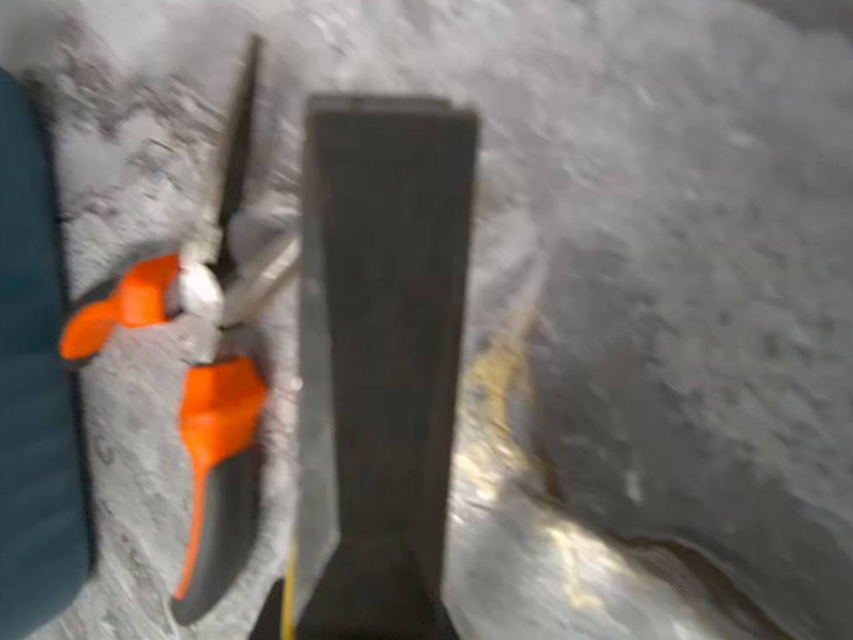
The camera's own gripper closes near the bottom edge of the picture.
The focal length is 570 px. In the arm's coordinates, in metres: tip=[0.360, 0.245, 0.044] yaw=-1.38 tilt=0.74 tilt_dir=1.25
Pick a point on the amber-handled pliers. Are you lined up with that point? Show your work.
Amber-handled pliers: pixel (198, 285)
Going straight down, the gripper lands at: (461, 527)
Offset right in the image ≈ -0.066 m
Offset up in the image ≈ 0.044 m
Image right, in the arm's axes = (cos(yaw), sin(yaw)) = (cos(-1.38), sin(-1.38)) = (0.190, -0.982)
Image up, in the arm's axes = (-sin(yaw), cos(yaw)) = (0.982, 0.190)
Move = offset right × image right + offset up × image up = -0.066 × (0.190, -0.982) + 0.044 × (0.982, 0.190) = (0.031, 0.073) m
Goal = tip + move = (0.360, 0.245) + (0.031, 0.073) = (0.391, 0.318) m
Length of the move = √(0.031² + 0.073²) = 0.079 m
Lined up (within 0.02 m)? 0.079 ≥ 0.02, so no
